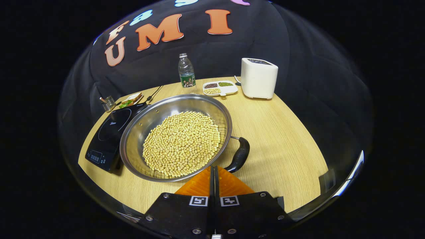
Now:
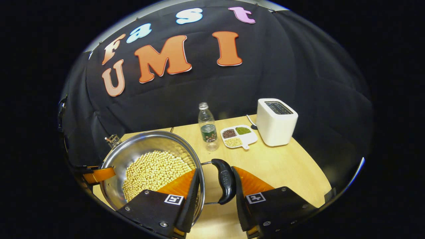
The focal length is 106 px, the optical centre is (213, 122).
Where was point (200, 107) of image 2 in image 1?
[180, 56]
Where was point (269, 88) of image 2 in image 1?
[260, 55]
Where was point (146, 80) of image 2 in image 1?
[143, 48]
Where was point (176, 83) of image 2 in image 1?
[169, 48]
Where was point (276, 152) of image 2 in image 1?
[256, 105]
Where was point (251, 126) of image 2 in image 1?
[236, 83]
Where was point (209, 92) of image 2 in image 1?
[199, 55]
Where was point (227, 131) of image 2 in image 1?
[210, 85]
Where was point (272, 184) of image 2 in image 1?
[244, 130]
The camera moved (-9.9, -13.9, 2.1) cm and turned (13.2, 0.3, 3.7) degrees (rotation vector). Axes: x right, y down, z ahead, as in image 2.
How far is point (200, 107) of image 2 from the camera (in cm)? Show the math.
In image 1: (180, 56)
Lens distortion: too large to triangulate
Depth by eye ≈ 35.4 cm
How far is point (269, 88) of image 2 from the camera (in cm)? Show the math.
In image 1: (260, 55)
Lens distortion: too large to triangulate
Depth by eye ≈ 63.5 cm
